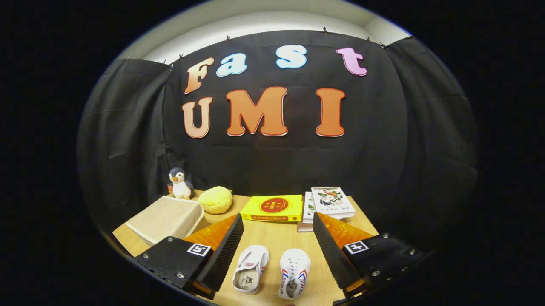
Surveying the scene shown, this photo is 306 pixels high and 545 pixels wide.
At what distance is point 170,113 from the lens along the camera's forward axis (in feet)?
2.76

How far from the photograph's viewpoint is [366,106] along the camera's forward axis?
61.1 centimetres

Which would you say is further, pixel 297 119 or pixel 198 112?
pixel 198 112

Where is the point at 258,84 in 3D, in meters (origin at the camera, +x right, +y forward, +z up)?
(-0.104, 0.678, 0.480)

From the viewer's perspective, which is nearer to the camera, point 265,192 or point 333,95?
point 333,95

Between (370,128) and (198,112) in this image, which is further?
(198,112)

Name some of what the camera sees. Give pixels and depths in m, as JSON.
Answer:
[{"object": "table", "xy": [276, 240], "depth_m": 0.420}, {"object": "storage box", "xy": [166, 219], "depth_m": 0.288}, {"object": "penguin toy", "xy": [180, 183], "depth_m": 0.642}]

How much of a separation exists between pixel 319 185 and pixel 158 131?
134.1cm

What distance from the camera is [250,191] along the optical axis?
2.804 feet

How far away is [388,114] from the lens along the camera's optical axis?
0.58 metres

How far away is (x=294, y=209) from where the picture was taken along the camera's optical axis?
0.52 metres

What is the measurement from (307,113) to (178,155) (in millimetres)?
1003

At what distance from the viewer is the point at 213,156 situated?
0.85 metres

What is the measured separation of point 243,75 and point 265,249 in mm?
972

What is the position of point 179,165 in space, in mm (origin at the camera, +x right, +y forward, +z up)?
(-798, 940, -61)

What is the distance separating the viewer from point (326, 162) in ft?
2.40

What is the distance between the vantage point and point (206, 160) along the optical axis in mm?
876

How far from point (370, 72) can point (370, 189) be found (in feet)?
2.76
